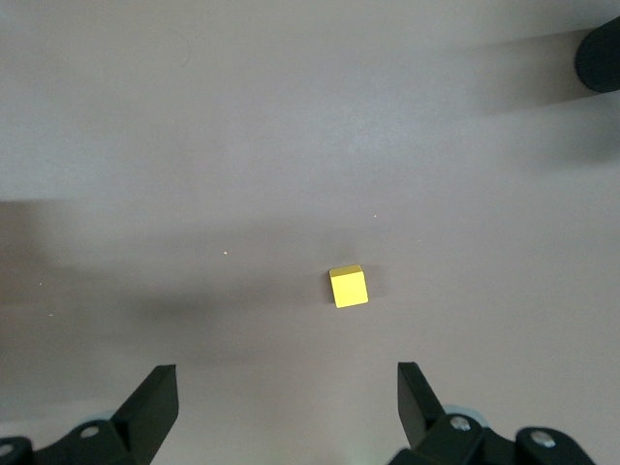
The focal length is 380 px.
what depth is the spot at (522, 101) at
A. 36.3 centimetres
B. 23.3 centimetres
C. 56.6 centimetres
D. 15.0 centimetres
C
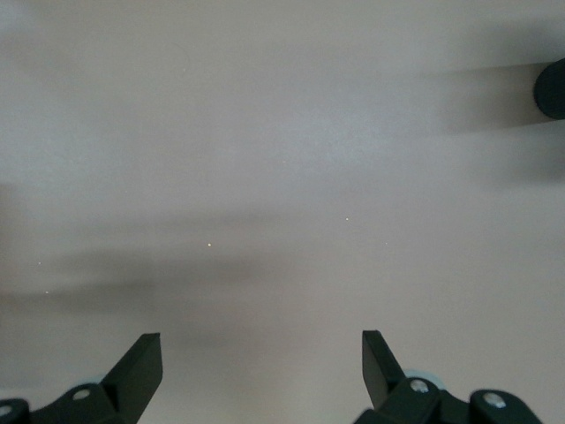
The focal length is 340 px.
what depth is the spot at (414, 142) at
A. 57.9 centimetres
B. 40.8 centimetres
A
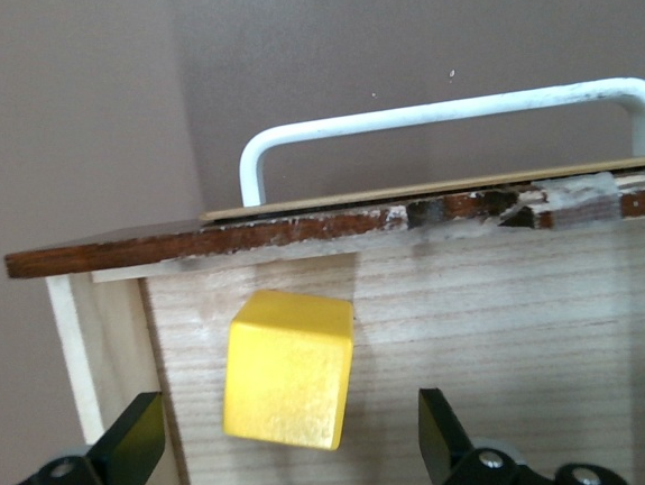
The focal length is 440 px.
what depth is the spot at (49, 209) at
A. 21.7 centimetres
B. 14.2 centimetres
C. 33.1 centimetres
C
